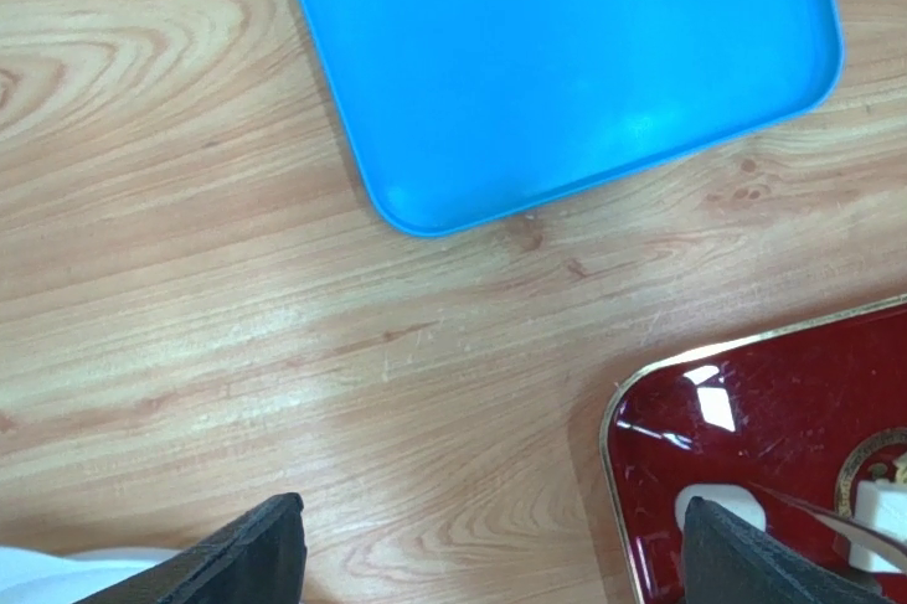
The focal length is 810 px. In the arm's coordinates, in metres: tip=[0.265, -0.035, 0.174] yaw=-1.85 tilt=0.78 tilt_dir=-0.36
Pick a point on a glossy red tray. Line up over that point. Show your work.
Glossy red tray: at (885, 378)
Spot straight below the gripper: (459, 422)
Offset right in the picture ≈ 0.173 m
Offset up in the picture ≈ 0.018 m
Picture right, in the arm's axes = (cos(yaw), sin(yaw)) = (cos(-1.85), sin(-1.85)) = (-0.276, -0.961)
Picture up, in the arm's axes = (-sin(yaw), cos(yaw)) = (0.961, -0.276)
Move = offset right × picture right + offset up × picture up = 0.173 × (-0.276, -0.961) + 0.018 × (0.961, -0.276) = (-0.030, -0.171) m
New position = tip + move = (0.265, -0.035) + (-0.030, -0.171) = (0.235, -0.206) m
Length of the move = √((-0.030)² + (-0.171)²) = 0.174 m
Lined up already (within 0.02 m)? 0.174 ≥ 0.02, so no
